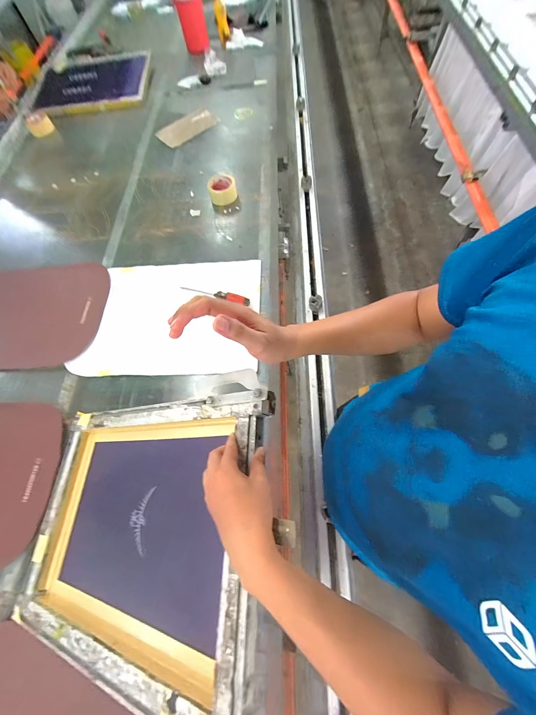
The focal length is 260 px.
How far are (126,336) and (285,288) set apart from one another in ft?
2.418

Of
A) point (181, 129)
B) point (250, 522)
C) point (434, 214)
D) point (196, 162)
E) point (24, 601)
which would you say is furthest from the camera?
point (434, 214)

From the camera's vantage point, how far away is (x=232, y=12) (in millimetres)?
1382

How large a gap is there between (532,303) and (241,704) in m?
0.464

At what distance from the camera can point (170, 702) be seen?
12.25 inches

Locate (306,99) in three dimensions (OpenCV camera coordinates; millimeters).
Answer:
(158, -1057, 1083)

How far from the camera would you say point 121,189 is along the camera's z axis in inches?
40.49

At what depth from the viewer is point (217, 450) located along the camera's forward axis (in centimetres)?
37.1

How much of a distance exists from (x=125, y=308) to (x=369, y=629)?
88.6 centimetres

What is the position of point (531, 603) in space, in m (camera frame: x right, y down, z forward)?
(0.156, 0.145, 0.156)

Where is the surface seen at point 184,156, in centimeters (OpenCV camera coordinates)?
(-33.1, -79.6, 104.8)

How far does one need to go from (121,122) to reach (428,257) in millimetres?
1775

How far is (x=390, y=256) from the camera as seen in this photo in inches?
66.69

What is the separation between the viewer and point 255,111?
1069mm

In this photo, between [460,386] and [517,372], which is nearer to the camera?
[517,372]

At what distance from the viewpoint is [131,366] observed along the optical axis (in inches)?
28.85

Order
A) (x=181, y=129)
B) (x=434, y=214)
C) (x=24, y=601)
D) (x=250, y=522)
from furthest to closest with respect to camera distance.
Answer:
(x=434, y=214), (x=181, y=129), (x=24, y=601), (x=250, y=522)

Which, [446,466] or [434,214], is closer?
[446,466]

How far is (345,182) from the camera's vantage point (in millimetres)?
1977

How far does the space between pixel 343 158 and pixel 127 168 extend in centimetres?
166.2

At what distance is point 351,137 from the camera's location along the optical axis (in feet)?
6.965

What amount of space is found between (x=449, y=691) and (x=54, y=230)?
1410 mm

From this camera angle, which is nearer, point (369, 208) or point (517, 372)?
point (517, 372)
